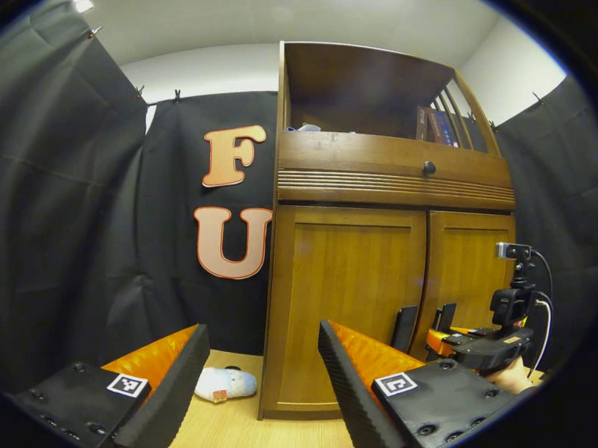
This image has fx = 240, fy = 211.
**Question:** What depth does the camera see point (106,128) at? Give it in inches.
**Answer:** Around 24.5 in

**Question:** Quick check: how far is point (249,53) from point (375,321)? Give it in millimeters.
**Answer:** Around 2034 mm

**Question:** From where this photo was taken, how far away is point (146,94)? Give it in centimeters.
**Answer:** Around 113.8 cm

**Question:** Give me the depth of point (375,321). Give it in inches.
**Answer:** Around 15.1 in

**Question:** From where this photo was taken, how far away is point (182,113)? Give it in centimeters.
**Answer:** Around 99.3 cm

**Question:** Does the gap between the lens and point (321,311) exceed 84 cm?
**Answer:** No

